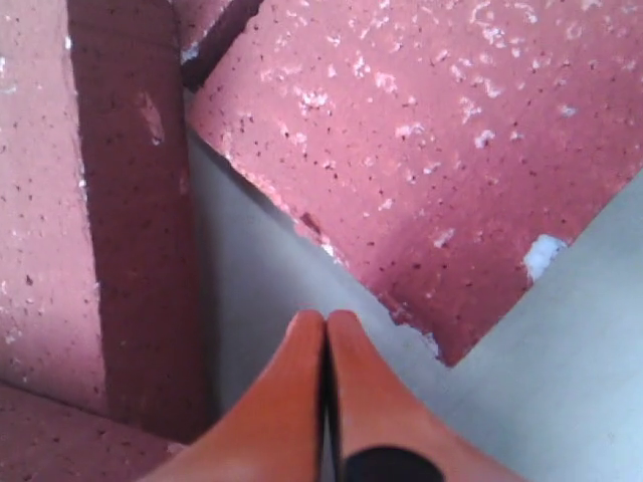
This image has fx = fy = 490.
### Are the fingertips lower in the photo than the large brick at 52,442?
No.

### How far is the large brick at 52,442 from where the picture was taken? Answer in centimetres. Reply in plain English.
12.1 cm, roughly.

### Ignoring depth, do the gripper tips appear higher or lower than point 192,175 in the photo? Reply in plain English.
The gripper tips are lower in the photo.

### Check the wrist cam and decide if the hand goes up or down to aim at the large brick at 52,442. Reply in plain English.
In the picture, down.

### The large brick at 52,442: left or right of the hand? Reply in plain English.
The large brick at 52,442? left.

